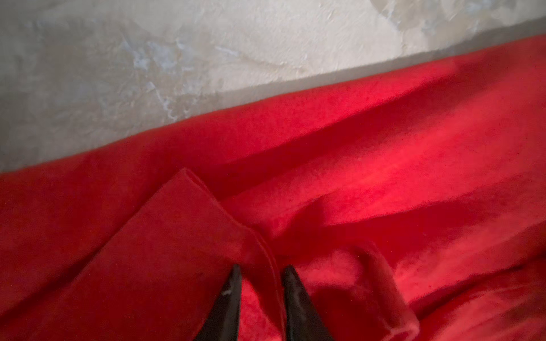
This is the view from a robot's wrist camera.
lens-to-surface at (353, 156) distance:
0.091 m.
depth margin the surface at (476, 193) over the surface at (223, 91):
0.027 m.
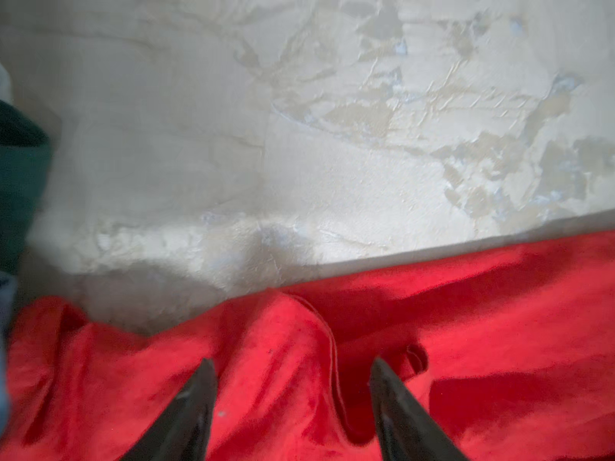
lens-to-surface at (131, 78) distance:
0.137 m.
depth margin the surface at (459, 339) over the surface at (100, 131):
0.028 m.
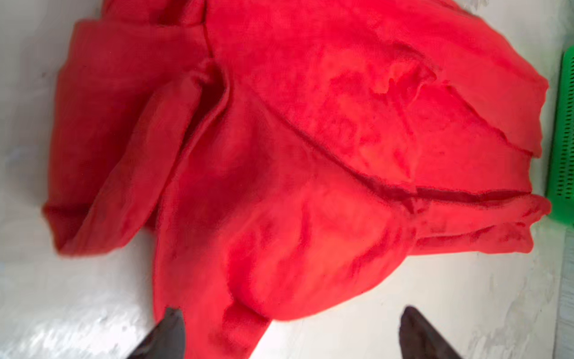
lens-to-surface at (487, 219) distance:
0.350 m.
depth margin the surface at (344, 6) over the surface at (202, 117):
0.066 m.
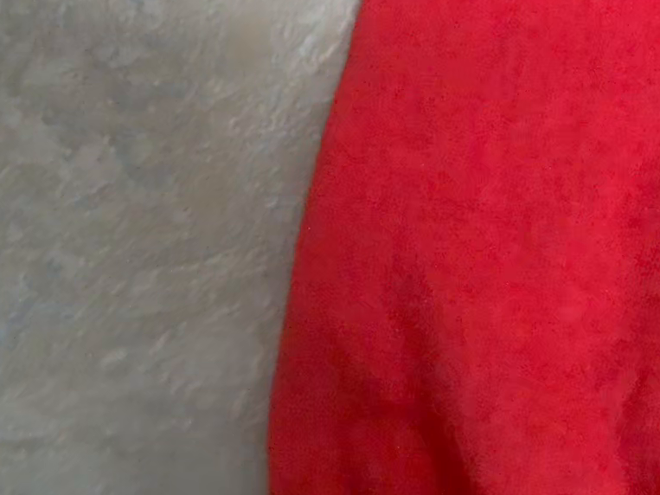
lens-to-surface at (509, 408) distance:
0.096 m.
